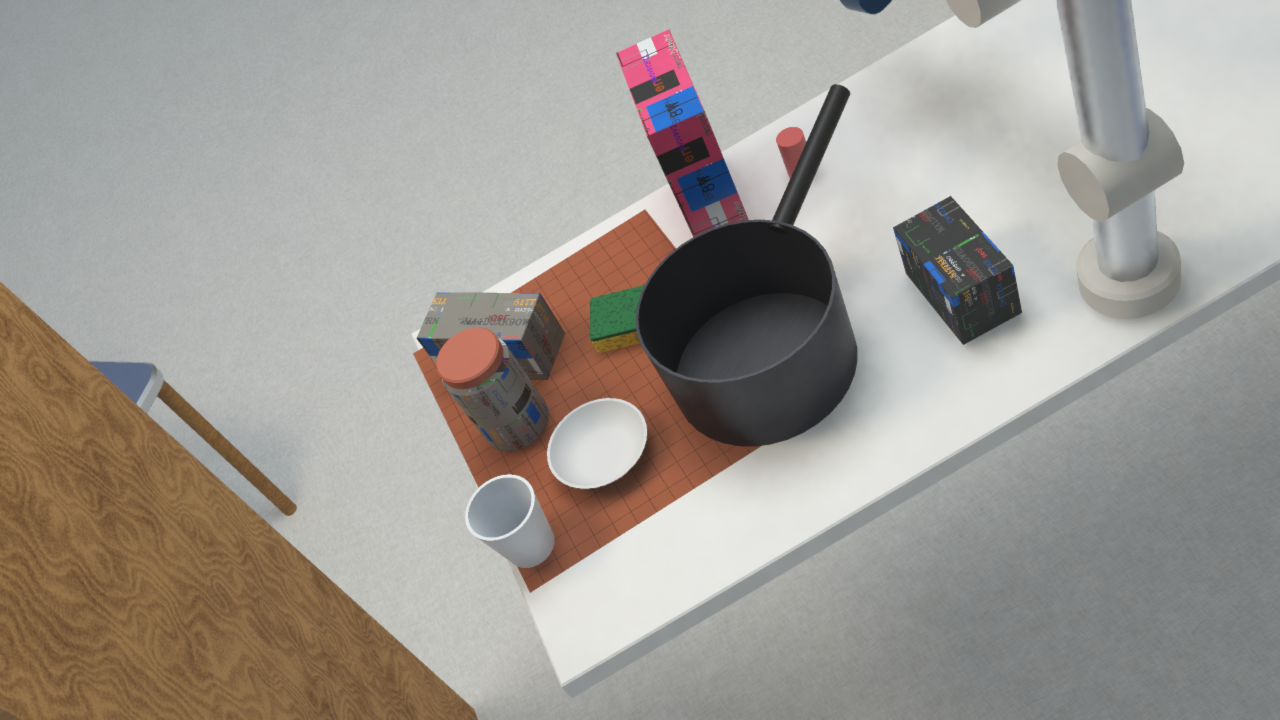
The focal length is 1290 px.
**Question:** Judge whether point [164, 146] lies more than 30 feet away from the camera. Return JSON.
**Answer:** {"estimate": false}

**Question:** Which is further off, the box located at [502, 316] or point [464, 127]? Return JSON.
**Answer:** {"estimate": "point [464, 127]"}

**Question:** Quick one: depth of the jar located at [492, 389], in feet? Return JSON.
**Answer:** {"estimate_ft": 4.2}

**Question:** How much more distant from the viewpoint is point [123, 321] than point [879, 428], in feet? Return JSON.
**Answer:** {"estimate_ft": 6.1}

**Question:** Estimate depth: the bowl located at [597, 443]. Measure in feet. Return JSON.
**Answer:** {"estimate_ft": 4.4}

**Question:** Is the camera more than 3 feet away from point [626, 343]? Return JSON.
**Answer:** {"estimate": true}

